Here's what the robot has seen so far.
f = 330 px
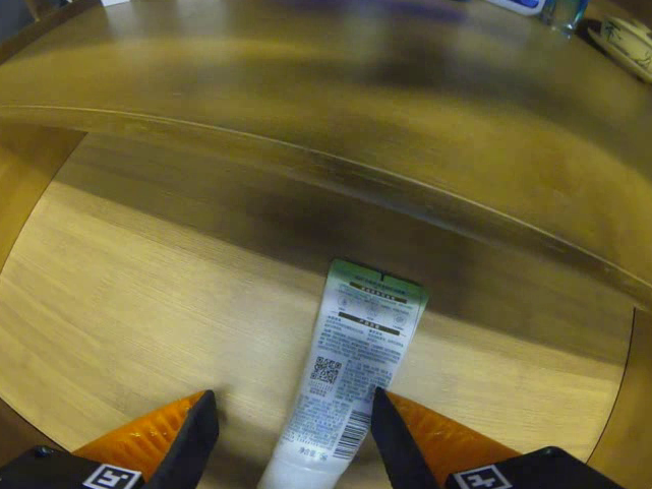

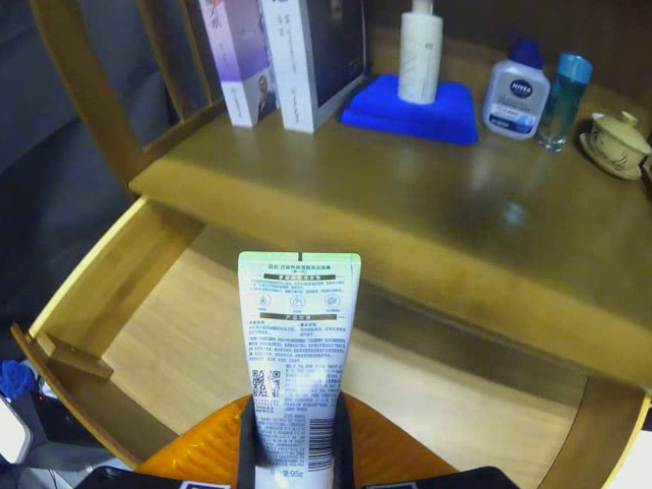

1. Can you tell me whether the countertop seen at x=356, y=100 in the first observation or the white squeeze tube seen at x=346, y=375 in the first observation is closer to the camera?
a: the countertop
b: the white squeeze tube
a
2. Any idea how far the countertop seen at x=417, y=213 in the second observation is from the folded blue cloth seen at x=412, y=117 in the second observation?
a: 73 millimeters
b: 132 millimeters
b
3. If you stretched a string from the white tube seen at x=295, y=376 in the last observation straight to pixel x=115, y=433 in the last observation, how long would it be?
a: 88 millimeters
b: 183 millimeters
b
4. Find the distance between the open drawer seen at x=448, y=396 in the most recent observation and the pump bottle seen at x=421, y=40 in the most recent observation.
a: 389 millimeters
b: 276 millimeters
a
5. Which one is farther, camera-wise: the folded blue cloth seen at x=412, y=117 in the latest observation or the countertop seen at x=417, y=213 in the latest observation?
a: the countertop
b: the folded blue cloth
b
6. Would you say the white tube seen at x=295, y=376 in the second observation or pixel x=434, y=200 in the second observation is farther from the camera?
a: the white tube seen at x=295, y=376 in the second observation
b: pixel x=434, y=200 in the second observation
b
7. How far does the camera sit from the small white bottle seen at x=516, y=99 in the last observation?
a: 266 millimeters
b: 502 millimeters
a
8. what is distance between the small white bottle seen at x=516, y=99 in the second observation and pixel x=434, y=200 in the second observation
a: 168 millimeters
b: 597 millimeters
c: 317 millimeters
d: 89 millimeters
a
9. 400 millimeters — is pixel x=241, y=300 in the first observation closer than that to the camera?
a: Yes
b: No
a
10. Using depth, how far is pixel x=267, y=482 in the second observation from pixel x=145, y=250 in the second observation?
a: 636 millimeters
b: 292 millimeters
b
